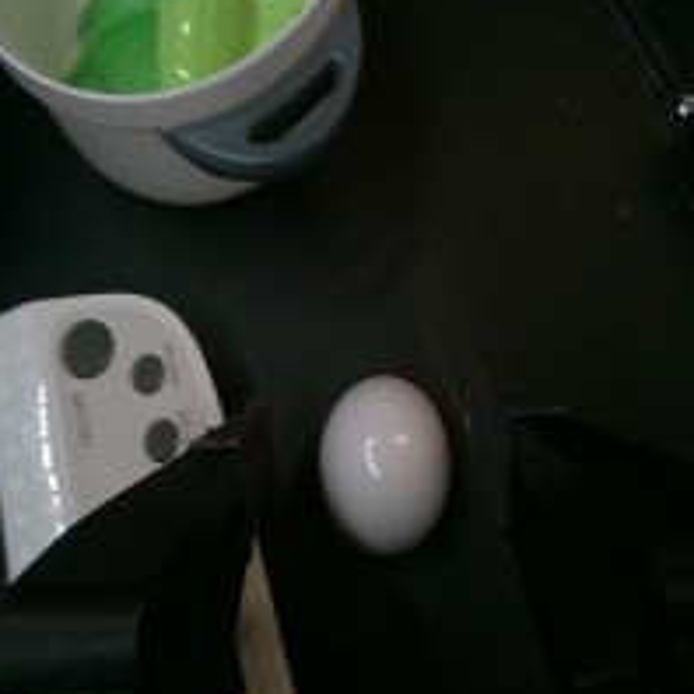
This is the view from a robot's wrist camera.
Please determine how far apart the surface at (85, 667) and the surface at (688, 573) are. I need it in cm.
8 cm

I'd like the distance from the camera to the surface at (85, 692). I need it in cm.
7 cm

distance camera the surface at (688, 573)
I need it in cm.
7 cm

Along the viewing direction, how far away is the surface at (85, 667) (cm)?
7 cm

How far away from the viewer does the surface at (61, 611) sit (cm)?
7 cm

